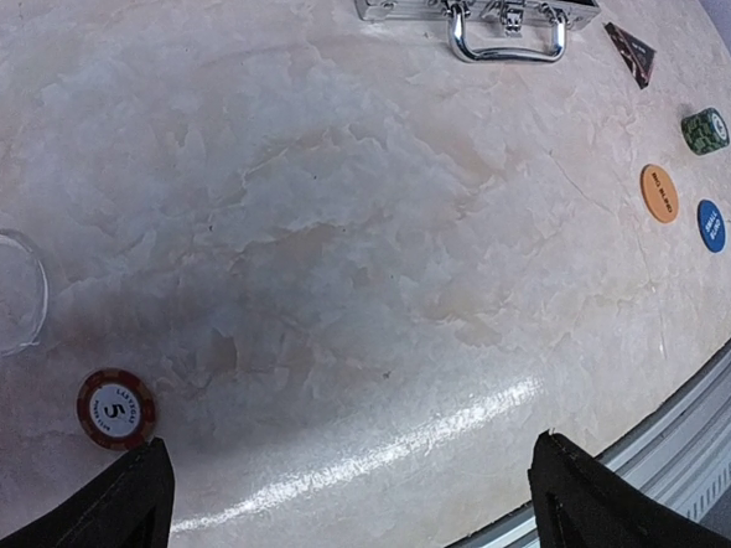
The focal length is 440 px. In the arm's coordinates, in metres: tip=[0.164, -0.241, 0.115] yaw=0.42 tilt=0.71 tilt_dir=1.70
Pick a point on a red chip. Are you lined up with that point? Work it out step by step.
Red chip: at (115, 406)
Spot straight below the gripper: (292, 408)
Gap right in the picture ≈ -0.085 m
Gap up in the picture ≈ 0.000 m
Picture right, in the arm's axes = (cos(yaw), sin(yaw)) = (cos(0.42), sin(0.42)) = (0.913, 0.408)
Picture up, in the arm's axes = (-sin(yaw), cos(yaw)) = (-0.408, 0.913)
Move = gap right × picture right + gap up × picture up = -0.085 × (0.913, 0.408) + 0.000 × (-0.408, 0.913) = (-0.078, -0.035) m
Target = tip + move = (0.164, -0.241) + (-0.078, -0.035) = (0.086, -0.276) m
Distance to move = √((-0.078)² + (-0.035)²) = 0.085 m
Lined up (within 0.02 m)? 0.085 ≥ 0.02, so no
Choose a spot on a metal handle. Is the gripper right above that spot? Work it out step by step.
Metal handle: at (457, 9)
Spot straight below the gripper: (292, 408)
Gap right in the picture ≈ 0.097 m
Gap up in the picture ≈ 0.232 m
Picture right, in the arm's axes = (cos(yaw), sin(yaw)) = (cos(0.42), sin(0.42)) = (0.913, 0.408)
Picture up, in the arm's axes = (-sin(yaw), cos(yaw)) = (-0.408, 0.913)
Move = gap right × picture right + gap up × picture up = 0.097 × (0.913, 0.408) + 0.232 × (-0.408, 0.913) = (-0.006, 0.251) m
Target = tip + move = (0.164, -0.241) + (-0.006, 0.251) = (0.158, 0.010) m
Distance to move = √((-0.006)² + 0.251²) = 0.251 m
Lined up (within 0.02 m)? 0.251 ≥ 0.02, so no
